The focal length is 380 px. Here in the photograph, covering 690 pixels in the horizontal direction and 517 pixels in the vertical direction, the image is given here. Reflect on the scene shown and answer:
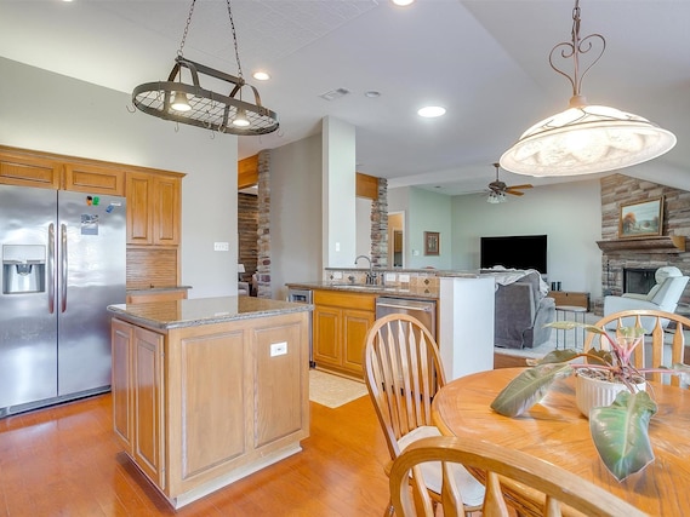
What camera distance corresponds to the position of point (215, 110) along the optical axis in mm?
2817

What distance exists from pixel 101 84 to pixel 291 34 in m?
2.15

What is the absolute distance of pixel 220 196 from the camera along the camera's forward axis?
4665 mm

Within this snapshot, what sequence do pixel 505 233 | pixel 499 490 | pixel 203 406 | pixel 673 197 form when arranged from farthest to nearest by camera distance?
pixel 505 233 > pixel 673 197 > pixel 203 406 > pixel 499 490

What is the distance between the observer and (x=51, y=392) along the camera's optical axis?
10.2 feet

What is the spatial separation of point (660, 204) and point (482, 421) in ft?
23.7

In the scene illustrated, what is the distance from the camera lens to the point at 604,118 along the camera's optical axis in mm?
1183

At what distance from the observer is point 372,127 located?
4.85m

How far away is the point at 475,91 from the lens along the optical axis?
372cm

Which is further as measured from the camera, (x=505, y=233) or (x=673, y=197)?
(x=505, y=233)

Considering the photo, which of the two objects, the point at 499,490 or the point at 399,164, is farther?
the point at 399,164

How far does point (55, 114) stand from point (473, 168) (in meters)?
6.17

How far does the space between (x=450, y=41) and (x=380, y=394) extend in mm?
2671

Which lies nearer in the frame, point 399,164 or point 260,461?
point 260,461

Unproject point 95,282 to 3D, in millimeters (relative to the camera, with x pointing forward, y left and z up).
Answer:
(3322, 2112, -205)

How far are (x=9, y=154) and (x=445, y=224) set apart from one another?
8827 mm

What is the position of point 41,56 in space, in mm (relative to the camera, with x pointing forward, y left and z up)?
(3220, 2473, 1657)

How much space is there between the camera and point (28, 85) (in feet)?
11.1

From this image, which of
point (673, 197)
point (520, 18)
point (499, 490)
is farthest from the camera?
point (673, 197)

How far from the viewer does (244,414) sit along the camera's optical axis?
2067 millimetres

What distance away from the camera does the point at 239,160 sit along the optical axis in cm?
655

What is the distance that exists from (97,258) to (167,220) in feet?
2.71

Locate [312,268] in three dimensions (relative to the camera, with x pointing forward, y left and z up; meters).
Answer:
(5.09, 0.43, -0.13)
